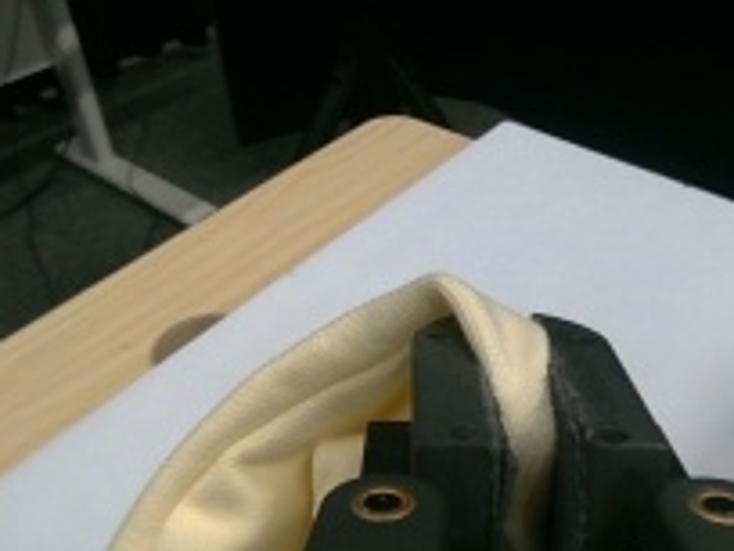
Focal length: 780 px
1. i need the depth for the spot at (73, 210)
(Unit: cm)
Somewhere near 171.7 centimeters.
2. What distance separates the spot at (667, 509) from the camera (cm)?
It's 6.8 centimeters away.
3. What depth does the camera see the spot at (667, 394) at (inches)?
I'd say 12.8 inches.
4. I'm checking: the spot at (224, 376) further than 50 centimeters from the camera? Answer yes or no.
no
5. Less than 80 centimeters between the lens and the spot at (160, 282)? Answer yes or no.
yes
